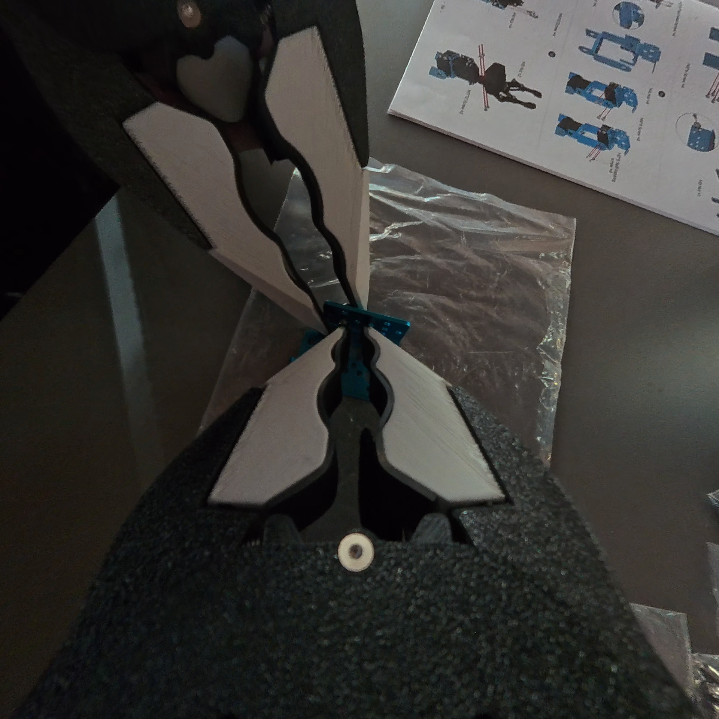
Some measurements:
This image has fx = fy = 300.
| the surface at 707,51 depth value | 23 centimeters |
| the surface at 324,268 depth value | 17 centimeters |
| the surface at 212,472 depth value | 7 centimeters |
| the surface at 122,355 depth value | 15 centimeters |
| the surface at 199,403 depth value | 15 centimeters |
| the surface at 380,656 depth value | 4 centimeters |
